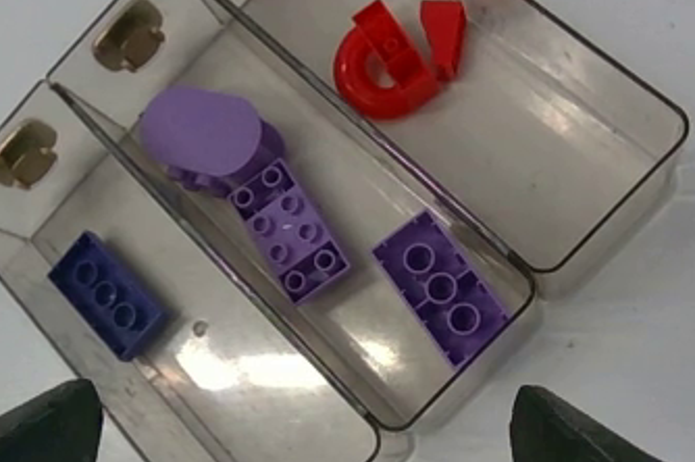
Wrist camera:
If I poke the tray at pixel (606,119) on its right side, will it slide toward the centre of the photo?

yes

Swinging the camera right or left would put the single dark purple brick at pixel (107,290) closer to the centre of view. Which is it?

left

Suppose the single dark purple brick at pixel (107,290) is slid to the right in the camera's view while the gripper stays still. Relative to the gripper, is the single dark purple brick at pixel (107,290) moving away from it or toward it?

toward it

